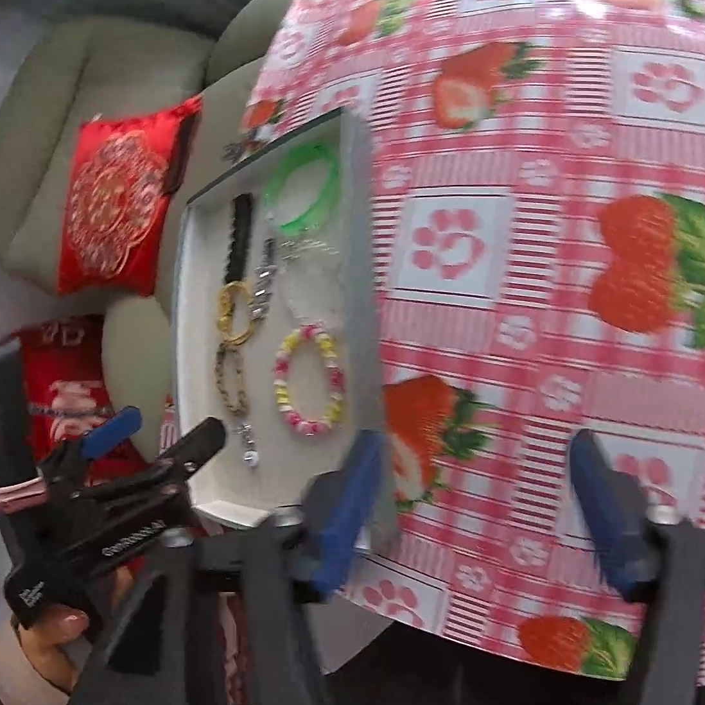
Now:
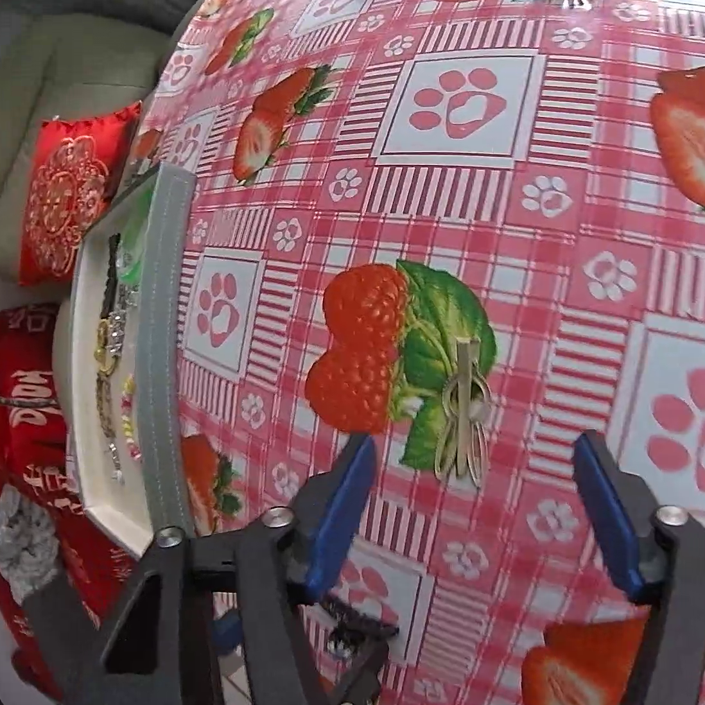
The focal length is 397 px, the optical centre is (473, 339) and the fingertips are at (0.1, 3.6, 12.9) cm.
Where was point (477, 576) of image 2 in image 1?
out of view
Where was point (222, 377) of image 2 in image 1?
[464, 306]
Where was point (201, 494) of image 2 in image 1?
[416, 443]
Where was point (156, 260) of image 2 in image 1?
[363, 193]
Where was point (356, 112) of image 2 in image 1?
[578, 82]
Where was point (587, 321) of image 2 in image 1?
out of view
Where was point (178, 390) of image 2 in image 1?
[382, 334]
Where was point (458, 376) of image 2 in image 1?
out of view
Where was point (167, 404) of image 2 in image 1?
[374, 347]
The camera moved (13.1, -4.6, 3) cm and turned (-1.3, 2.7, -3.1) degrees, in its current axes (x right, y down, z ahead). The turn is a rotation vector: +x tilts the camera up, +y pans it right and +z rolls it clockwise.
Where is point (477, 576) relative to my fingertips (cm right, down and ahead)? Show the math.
In image 1: out of view, so can't triangulate
Depth ≈ 14.5 cm
Right of the camera ≈ 0.2 cm
Down from the camera ≈ 10.0 cm
Offset = (right, down, depth) − fingertips = (0.2, 10.0, 14.5) − (0.1, 3.6, 12.9) = (0.1, 6.4, 1.6) cm
Is that point where the fingertips would close? no
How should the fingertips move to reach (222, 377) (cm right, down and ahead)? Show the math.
In image 1: (464, 306)
Lens distortion: too large to triangulate
Depth ≈ 19.6 cm
Right of the camera ≈ -14.5 cm
Down from the camera ≈ 2.2 cm
Offset = (right, down, depth) − fingertips = (-14.5, 2.2, 19.6) − (0.1, 3.6, 12.9) = (-14.6, -1.4, 6.7) cm
Is that point where the fingertips would close? no
